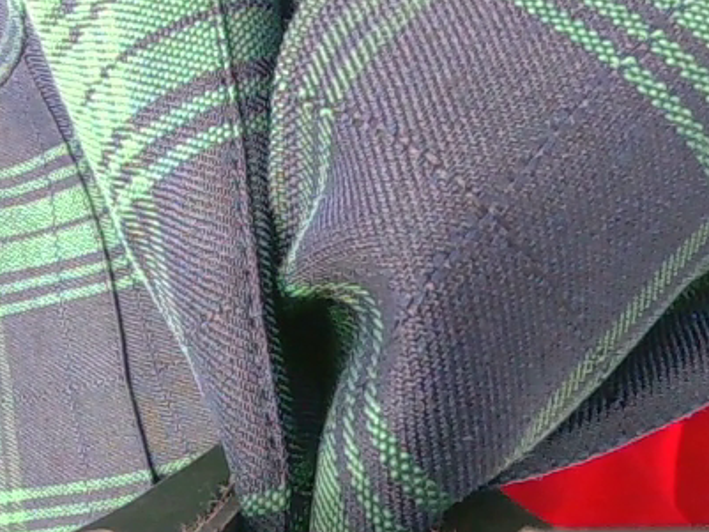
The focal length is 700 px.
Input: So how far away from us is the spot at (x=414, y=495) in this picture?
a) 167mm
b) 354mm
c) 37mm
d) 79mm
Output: d
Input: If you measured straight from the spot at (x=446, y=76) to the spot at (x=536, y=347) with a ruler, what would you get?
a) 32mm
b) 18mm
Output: a
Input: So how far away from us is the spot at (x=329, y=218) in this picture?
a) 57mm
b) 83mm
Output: b
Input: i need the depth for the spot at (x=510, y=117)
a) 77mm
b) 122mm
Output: a
